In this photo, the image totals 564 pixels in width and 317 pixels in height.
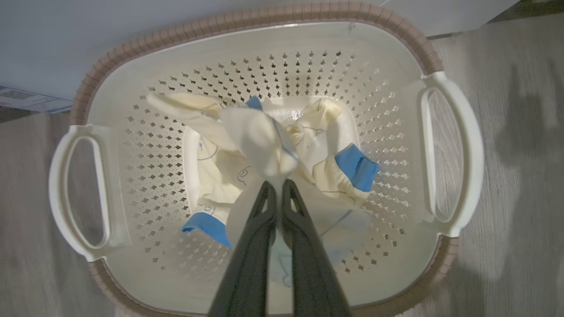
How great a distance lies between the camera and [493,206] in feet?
0.986

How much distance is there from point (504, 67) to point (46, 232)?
2.619 ft

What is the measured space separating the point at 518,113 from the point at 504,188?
0.112 metres

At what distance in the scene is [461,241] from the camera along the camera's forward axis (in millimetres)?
307

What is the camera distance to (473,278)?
0.990 ft

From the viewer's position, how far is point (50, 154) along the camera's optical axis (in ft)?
1.177

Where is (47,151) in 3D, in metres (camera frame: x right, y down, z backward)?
(-0.411, -0.005, -0.358)

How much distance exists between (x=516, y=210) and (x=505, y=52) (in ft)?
0.768

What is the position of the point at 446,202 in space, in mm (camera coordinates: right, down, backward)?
(239, 70, -307)

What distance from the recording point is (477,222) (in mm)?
302

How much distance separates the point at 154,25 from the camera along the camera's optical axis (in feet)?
0.526

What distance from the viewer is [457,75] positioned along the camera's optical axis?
30.2 cm

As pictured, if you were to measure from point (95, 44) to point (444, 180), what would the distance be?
43.3 centimetres

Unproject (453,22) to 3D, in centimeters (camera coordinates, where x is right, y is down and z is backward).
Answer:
(18.2, -14.1, -21.9)

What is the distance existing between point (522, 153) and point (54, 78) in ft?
1.989

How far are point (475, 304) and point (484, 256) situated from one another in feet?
0.240

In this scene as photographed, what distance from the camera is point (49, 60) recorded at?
17.9 centimetres

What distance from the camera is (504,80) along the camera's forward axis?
300 millimetres
